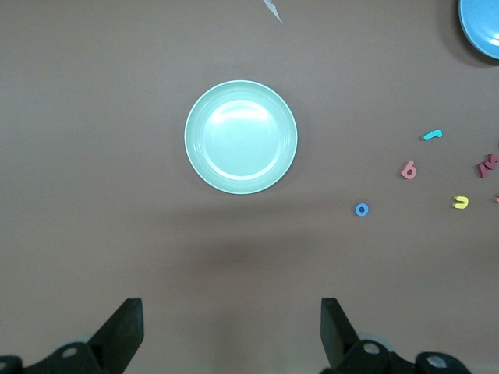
range to the pale mint-green plate at (242, 135) from gripper tips:
16.1 inches
